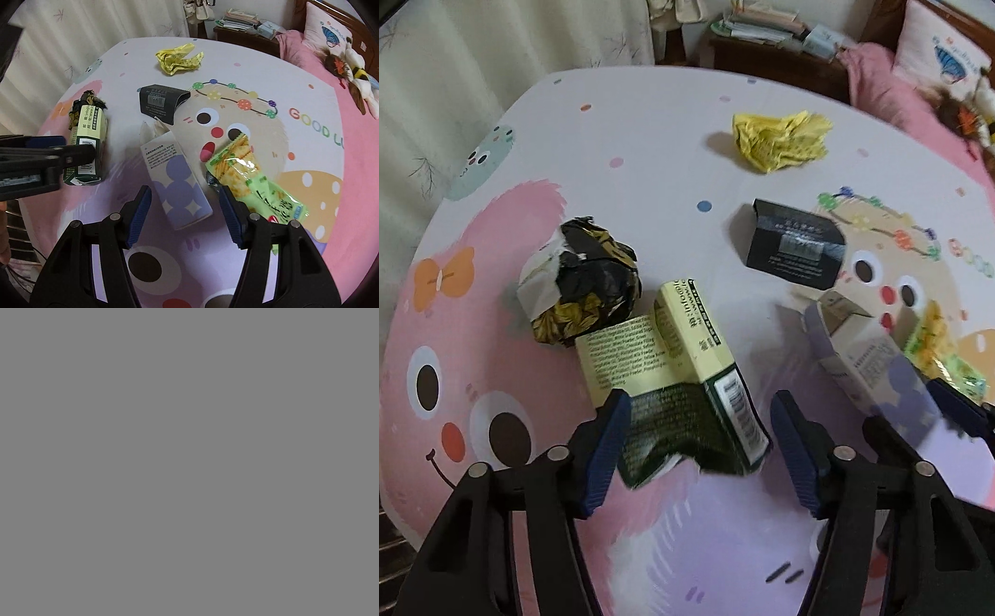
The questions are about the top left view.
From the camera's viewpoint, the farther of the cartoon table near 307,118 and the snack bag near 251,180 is the cartoon table.
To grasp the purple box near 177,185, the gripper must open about 1.4 inches.
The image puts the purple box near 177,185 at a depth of 4.6 inches.
